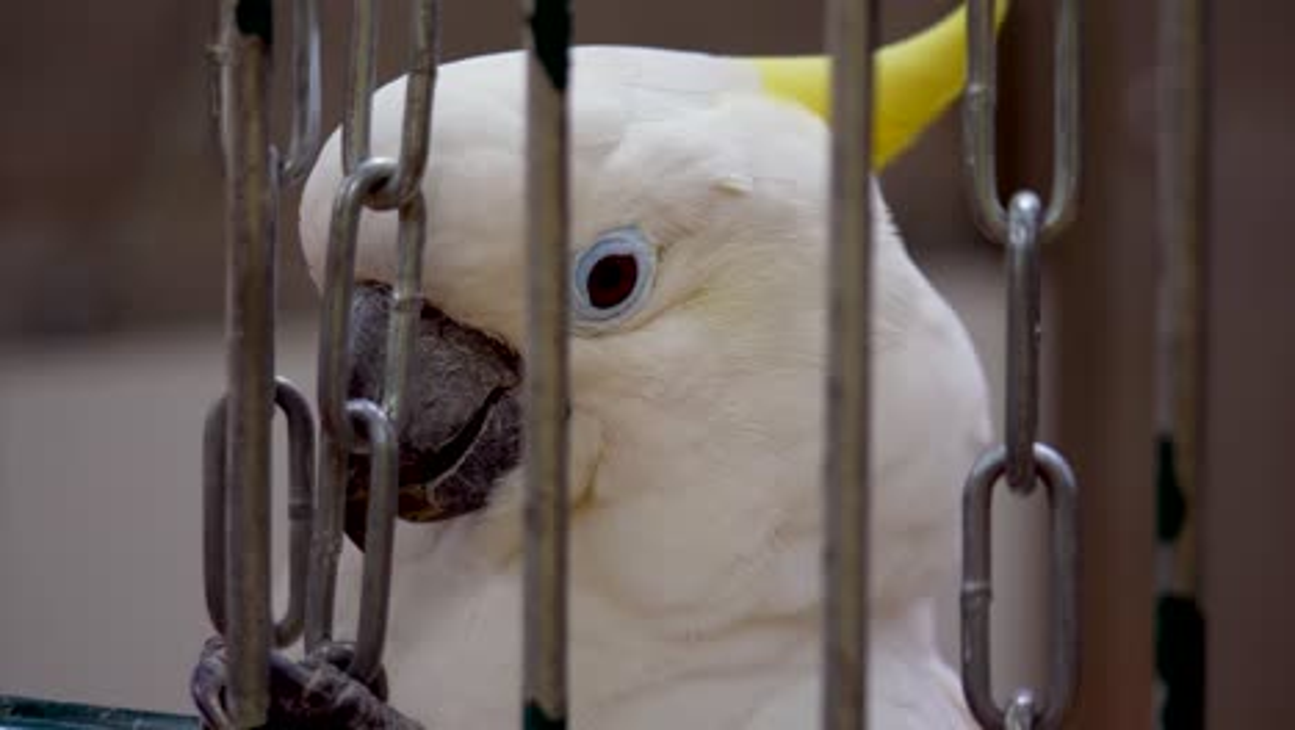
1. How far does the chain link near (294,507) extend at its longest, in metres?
0.039 m
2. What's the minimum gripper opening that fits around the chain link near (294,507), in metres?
0.016 m
